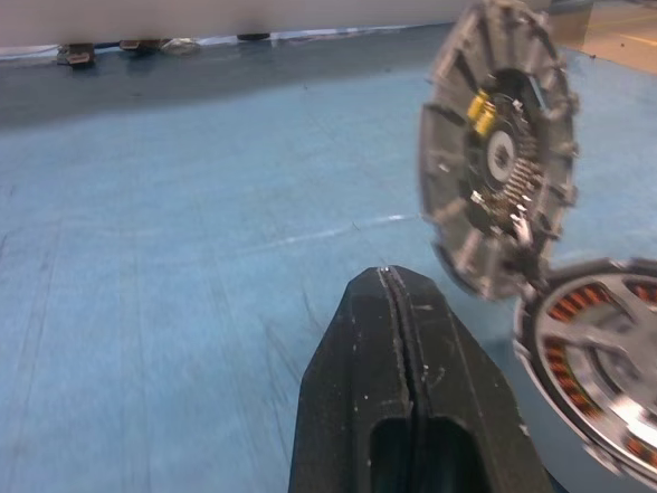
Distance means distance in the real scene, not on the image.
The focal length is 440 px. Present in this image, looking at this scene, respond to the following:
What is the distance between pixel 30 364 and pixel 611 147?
38.0 centimetres

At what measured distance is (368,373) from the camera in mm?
62

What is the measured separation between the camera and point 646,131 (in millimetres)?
339

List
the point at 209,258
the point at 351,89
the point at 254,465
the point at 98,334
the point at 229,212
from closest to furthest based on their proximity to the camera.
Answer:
the point at 254,465
the point at 98,334
the point at 209,258
the point at 229,212
the point at 351,89

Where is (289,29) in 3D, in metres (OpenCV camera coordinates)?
(-0.056, -0.319, 0.639)

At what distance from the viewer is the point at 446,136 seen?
0.395 feet

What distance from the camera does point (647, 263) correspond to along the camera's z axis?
16.5 cm

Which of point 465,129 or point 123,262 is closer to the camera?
point 465,129

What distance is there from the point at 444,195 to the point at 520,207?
4.5cm

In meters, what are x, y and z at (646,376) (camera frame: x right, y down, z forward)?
(0.097, 0.039, 0.130)

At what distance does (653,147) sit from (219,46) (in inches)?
20.98

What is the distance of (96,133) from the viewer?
376 millimetres

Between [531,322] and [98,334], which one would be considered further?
[98,334]

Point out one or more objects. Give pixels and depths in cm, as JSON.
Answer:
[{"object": "silver spoked rotor", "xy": [602, 345], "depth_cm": 13.9}]

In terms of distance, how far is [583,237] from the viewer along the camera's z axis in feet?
0.765

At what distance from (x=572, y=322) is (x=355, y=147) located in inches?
8.81

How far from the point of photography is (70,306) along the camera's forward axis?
20.5cm

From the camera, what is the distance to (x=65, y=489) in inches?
5.45
